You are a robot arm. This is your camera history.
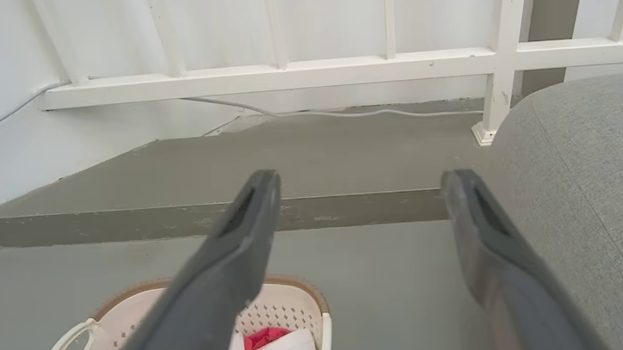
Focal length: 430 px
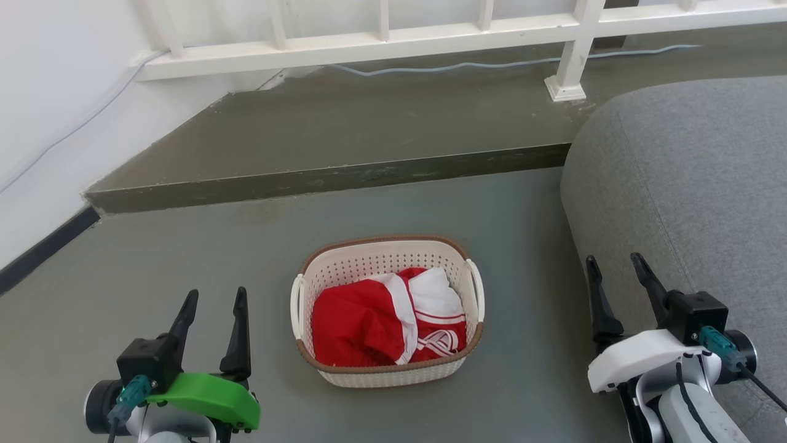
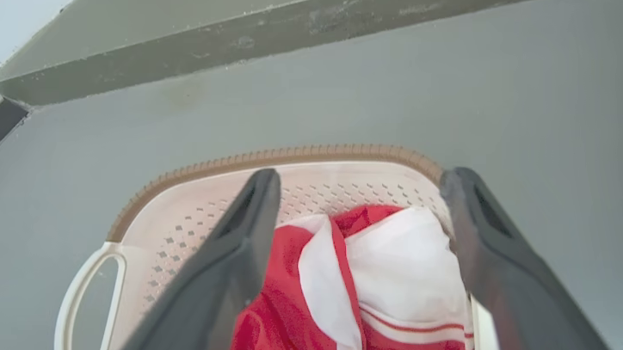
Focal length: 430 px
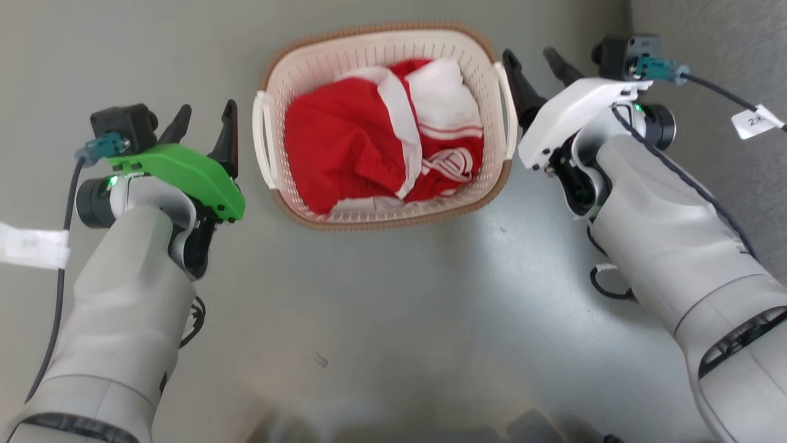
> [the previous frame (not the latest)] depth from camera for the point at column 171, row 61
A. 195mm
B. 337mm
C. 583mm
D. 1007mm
C
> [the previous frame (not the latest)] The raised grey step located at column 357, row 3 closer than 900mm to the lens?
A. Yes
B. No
A
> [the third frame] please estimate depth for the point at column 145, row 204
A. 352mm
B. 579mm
A
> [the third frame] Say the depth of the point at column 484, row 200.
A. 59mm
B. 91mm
B
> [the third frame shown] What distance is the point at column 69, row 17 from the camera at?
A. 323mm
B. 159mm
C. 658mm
C
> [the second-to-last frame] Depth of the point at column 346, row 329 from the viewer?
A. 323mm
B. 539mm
A
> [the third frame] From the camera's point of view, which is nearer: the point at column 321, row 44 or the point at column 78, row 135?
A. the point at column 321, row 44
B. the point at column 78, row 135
A
